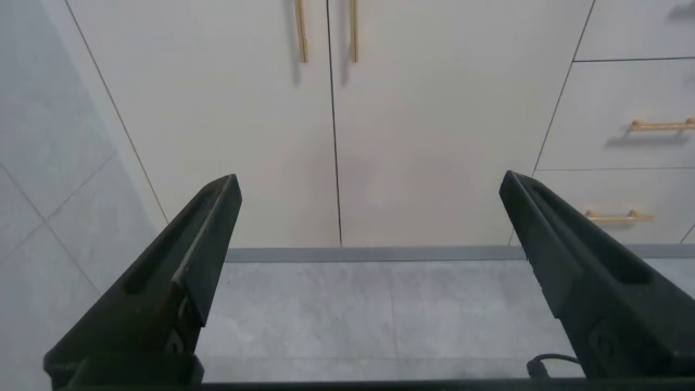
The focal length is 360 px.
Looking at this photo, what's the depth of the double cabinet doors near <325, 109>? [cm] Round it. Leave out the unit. 65
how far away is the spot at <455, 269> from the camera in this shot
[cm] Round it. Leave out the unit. 94
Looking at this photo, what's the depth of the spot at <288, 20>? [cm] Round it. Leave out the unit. 55
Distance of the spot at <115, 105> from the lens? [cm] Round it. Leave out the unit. 63
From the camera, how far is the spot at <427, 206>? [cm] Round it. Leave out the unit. 81
